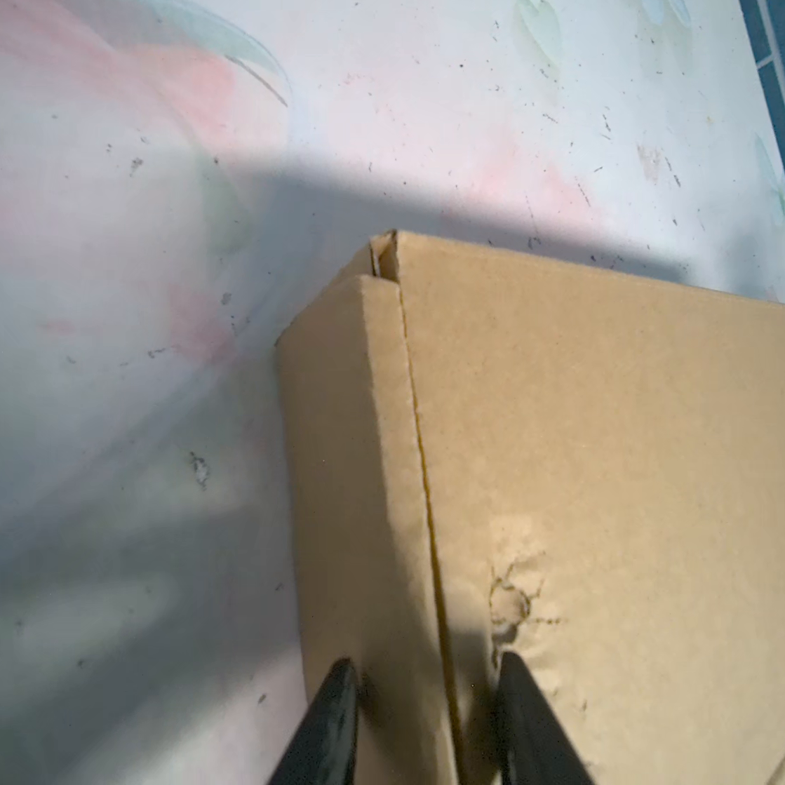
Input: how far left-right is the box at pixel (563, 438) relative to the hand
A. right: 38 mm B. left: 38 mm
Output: A. right: 38 mm
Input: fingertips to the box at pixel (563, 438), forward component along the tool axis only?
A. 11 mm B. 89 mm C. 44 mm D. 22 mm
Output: C. 44 mm
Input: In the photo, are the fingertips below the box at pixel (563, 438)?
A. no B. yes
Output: B. yes
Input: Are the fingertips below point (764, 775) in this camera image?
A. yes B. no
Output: B. no
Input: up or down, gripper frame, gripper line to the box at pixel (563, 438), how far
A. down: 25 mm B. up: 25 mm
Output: B. up: 25 mm
